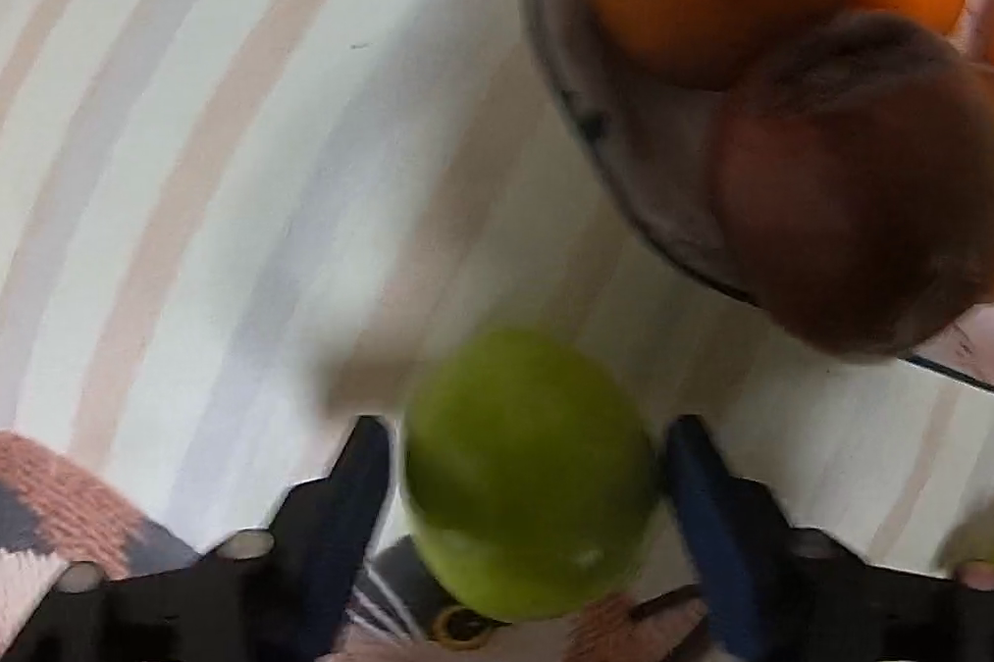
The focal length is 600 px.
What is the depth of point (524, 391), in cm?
10.6
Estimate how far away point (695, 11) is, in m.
0.100
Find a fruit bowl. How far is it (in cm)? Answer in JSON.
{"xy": [643, 127], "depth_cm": 13.6}
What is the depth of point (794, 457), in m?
0.160
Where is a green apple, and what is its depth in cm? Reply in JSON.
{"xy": [533, 491], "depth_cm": 10.0}
